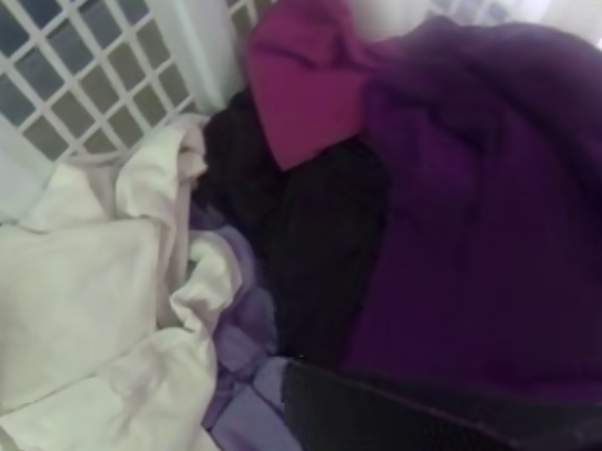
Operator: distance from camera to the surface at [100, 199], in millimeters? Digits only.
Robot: 271
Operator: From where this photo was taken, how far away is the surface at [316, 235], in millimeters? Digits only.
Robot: 289
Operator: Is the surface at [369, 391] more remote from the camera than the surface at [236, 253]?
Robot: no
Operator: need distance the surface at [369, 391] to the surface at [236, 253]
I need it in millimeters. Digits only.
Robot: 228
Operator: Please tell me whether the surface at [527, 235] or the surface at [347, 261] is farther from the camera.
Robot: surface at [347, 261]
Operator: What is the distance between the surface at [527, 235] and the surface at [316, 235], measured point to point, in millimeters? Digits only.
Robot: 123
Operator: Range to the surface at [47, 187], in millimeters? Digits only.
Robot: 264
